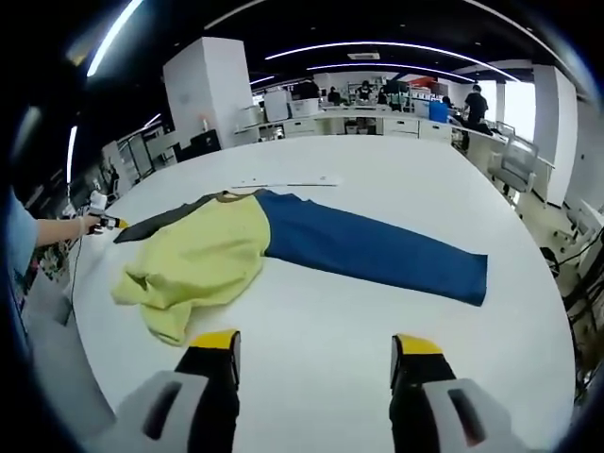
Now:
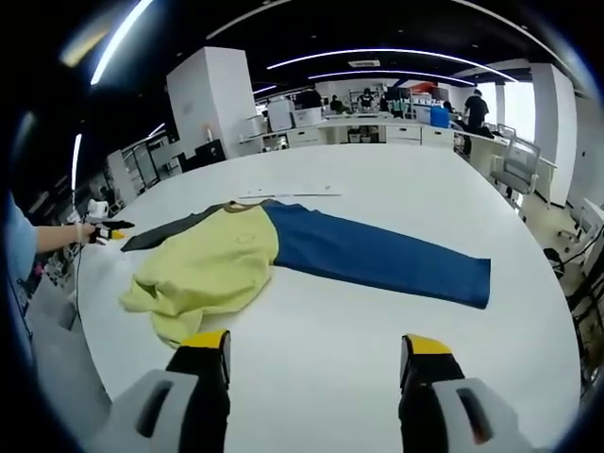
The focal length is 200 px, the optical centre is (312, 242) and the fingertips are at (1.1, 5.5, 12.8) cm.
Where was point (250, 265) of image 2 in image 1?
[241, 256]
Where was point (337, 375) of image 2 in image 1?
[329, 371]
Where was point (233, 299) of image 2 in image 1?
[222, 291]
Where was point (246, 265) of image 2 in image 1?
[237, 256]
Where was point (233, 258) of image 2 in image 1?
[224, 249]
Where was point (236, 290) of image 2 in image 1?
[226, 281]
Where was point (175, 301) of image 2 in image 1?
[164, 293]
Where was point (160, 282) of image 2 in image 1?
[151, 274]
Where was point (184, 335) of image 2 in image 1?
[173, 328]
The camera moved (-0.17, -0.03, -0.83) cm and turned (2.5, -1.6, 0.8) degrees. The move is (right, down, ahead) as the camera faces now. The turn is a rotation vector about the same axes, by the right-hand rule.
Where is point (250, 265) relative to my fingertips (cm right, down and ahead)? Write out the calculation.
Same point in image 1: (241, 256)
Lens distortion: small
Corrected for the turn = (241, 256) rotated by (-2.5, 1.6, -0.8) degrees = (247, 266)
Disparity in x = 247 − 250 = -3 px, too small to triangulate
Depth by eye ≈ 27.8 cm
Right of the camera ≈ -9.0 cm
Down from the camera ≈ 3.3 cm
From the fingertips = (right, down, depth) − fingertips = (-9.0, 3.3, 27.8) − (1.1, 5.5, 12.8) = (-10.1, -2.2, 15.0) cm
Between the fingers? no
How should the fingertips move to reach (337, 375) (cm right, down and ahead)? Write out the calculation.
Same point in image 1: (329, 371)
Lens distortion: too large to triangulate
Depth by eye ≈ 15.1 cm
Right of the camera ≈ 2.2 cm
Down from the camera ≈ 12.0 cm
From the fingertips = (right, down, depth) − fingertips = (2.2, 12.0, 15.1) − (1.1, 5.5, 12.8) = (1.1, 6.5, 2.3) cm
Between the fingers? no
